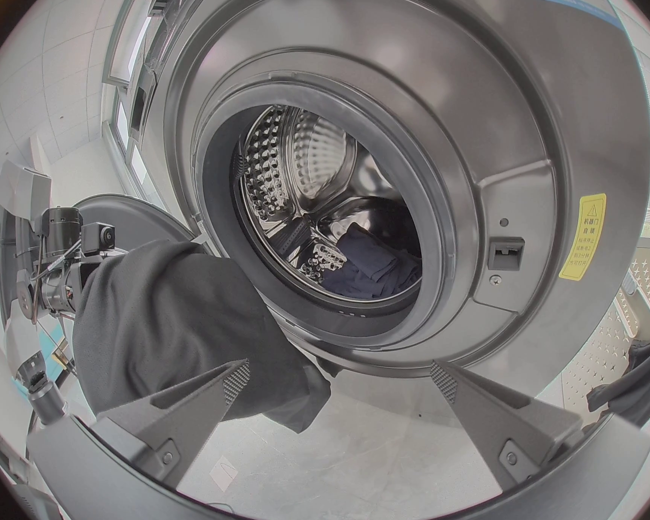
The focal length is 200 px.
For this image, determine the depth of the surface at (453, 215).
a: 482 millimetres
b: 168 millimetres
c: 284 millimetres
d: 99 millimetres
d
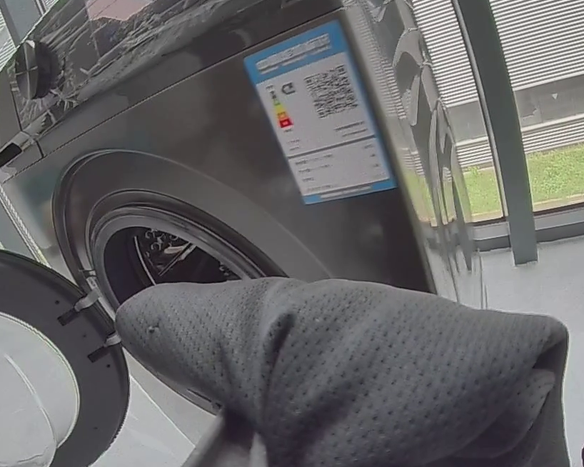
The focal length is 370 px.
For this image, determine the depth of the surface at (555, 24).
a: 650 millimetres
b: 1034 millimetres
c: 1645 millimetres
a
